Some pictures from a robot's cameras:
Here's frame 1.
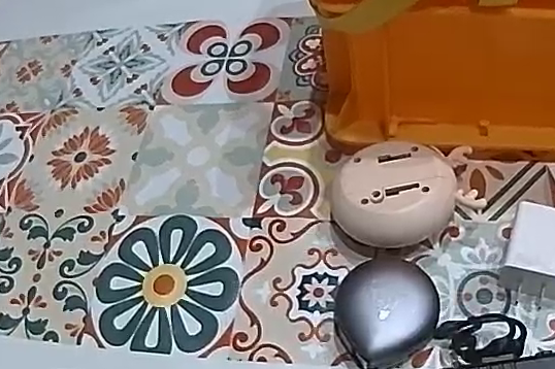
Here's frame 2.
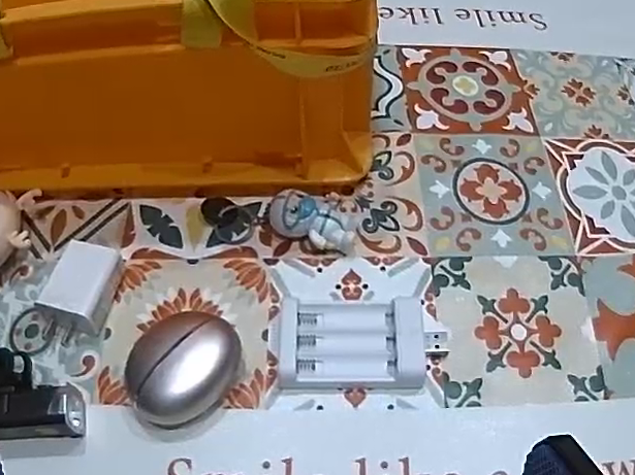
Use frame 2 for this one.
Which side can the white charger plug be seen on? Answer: Left.
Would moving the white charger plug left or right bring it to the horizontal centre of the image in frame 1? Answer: Left.
